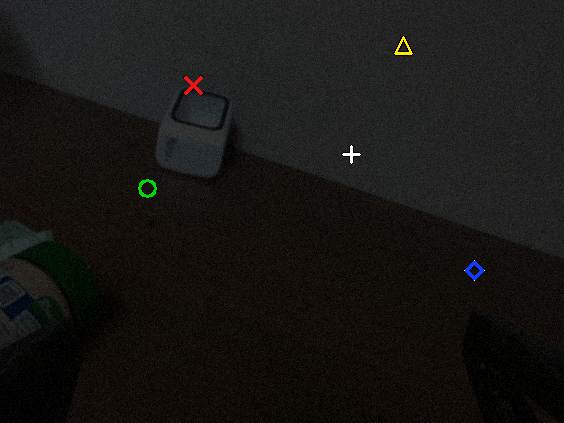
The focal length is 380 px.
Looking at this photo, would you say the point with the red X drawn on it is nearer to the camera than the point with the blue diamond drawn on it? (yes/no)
no
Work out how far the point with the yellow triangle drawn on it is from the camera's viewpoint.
around 50.5 centimetres
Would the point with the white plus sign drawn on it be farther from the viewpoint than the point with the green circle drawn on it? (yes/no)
yes
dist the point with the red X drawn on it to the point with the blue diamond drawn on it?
around 47.3 centimetres
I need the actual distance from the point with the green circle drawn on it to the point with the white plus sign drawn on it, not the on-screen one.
around 30.5 centimetres
